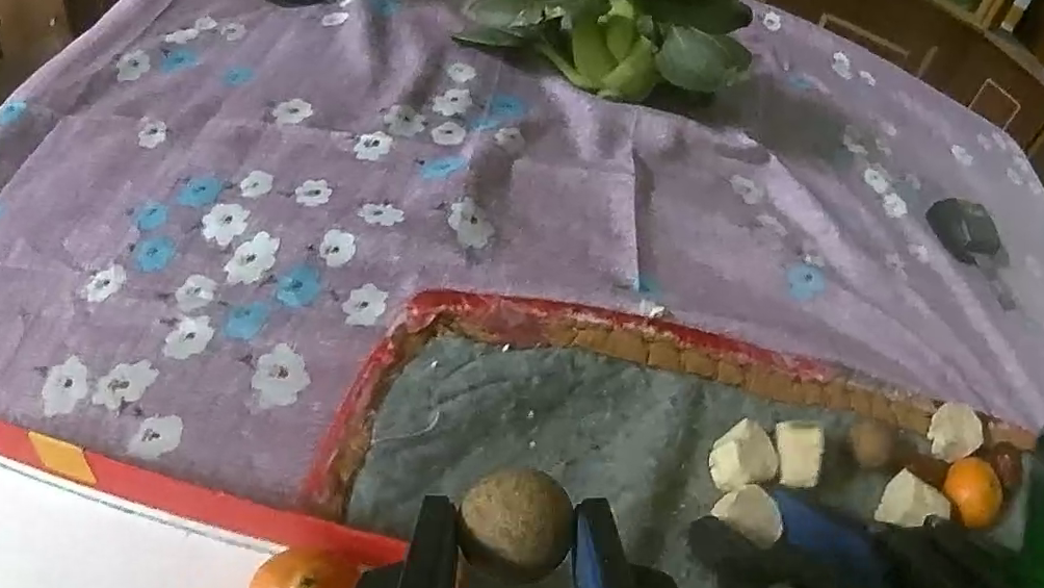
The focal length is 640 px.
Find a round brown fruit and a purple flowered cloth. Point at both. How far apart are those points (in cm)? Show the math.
Round brown fruit: pixel (516, 516), depth ≈ 11.0 cm
Purple flowered cloth: pixel (157, 262), depth ≈ 24.8 cm
Offset in the image plane ≈ 17.1 cm
Depth offset = 24.8 - 11.0 = 13.8 cm
Distance = sqrt(offset in the image plane^2 + depth offset^2) = sqrt(17.1^2 + 13.8^2) = 22.0 cm
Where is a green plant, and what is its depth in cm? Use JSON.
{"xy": [625, 9], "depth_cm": 32.2}
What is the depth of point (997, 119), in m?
1.069
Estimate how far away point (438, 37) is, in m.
0.377
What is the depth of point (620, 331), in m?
0.253
